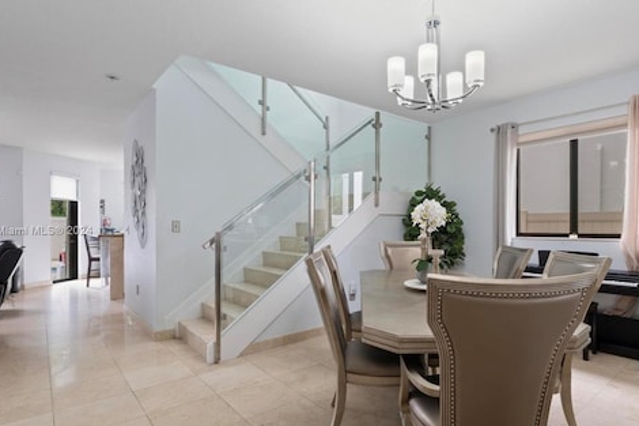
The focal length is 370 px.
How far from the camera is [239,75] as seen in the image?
4.56 meters

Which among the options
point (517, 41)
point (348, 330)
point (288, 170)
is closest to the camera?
point (348, 330)

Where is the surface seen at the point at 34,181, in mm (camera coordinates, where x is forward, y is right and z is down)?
(7276, -5095, -540)

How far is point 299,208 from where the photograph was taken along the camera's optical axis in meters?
3.96

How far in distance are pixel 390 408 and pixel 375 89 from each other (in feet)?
10.1

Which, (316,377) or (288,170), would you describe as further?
(288,170)

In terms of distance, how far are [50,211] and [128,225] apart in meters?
3.75

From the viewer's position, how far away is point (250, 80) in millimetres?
4666

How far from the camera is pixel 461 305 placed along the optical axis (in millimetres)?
1099

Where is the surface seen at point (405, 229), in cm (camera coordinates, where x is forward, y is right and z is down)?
(486, 117, 22)

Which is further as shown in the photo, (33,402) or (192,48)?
(192,48)

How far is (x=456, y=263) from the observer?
4.65 m

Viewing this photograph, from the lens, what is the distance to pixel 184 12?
105 inches

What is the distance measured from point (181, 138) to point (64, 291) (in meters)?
4.62

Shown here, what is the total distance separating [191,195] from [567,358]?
3.68 m

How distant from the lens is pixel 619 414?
2.12 metres

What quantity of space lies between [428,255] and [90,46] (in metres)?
3.10

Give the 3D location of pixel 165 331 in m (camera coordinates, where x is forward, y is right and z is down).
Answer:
(3.94, -1.57, 1.23)

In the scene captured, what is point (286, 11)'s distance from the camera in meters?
2.61

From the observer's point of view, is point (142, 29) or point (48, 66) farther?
point (48, 66)

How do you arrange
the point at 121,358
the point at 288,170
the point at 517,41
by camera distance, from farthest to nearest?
the point at 288,170
the point at 121,358
the point at 517,41

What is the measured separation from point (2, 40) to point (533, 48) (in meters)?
4.13

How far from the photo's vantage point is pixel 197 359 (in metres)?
3.31
